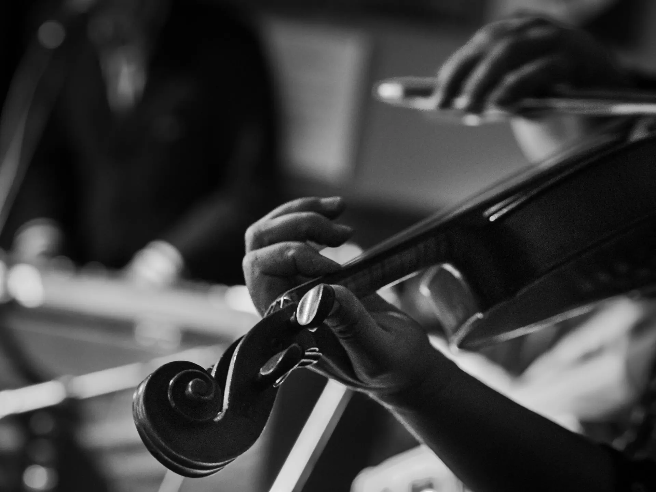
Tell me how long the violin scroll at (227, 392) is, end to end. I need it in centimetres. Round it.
11 centimetres
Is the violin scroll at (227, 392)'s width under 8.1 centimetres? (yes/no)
yes
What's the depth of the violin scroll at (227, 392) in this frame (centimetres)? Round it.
52 centimetres
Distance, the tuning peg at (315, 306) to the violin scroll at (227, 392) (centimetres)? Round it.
6 centimetres
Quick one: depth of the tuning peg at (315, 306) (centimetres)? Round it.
52 centimetres
